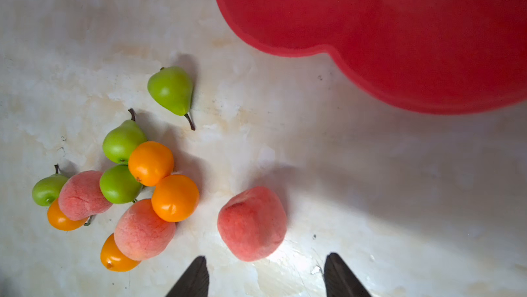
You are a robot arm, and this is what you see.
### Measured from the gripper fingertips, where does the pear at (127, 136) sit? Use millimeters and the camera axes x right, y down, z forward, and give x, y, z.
(-111, -54, 83)

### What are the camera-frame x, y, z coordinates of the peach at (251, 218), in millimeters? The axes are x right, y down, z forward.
(-8, 41, 124)

